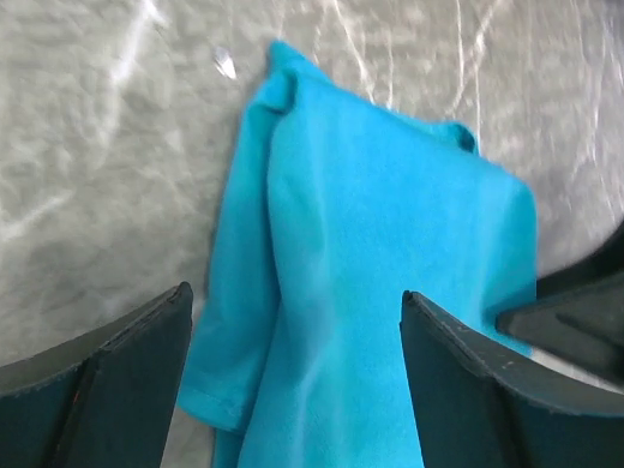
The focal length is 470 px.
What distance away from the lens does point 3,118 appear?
0.17m

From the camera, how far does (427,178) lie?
0.26 m

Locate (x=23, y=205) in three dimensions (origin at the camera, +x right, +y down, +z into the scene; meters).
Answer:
(-0.104, -0.010, 0.169)

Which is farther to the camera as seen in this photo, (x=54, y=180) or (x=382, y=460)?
(x=382, y=460)

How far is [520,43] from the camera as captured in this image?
40.8cm

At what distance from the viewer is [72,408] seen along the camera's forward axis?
0.08 metres

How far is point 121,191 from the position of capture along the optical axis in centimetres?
19.0

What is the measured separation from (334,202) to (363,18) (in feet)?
0.45

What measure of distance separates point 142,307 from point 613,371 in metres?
0.26

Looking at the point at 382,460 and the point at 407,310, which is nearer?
the point at 407,310

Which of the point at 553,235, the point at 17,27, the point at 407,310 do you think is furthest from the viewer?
the point at 553,235

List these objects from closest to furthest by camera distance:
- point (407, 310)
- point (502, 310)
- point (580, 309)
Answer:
point (407, 310)
point (580, 309)
point (502, 310)

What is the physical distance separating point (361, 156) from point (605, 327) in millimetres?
172

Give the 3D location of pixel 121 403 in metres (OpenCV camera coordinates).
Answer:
(-0.040, 0.035, 0.097)

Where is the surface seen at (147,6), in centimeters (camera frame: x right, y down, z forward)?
(-7.1, -9.8, 20.3)

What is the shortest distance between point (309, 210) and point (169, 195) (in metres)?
0.06

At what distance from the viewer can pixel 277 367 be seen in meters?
0.20

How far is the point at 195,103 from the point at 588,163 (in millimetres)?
432

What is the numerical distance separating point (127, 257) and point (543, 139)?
37.7 centimetres

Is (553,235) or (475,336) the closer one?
(475,336)

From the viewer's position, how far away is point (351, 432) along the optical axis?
0.694 ft

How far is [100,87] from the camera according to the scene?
0.618 ft

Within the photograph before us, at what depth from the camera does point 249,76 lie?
0.763ft
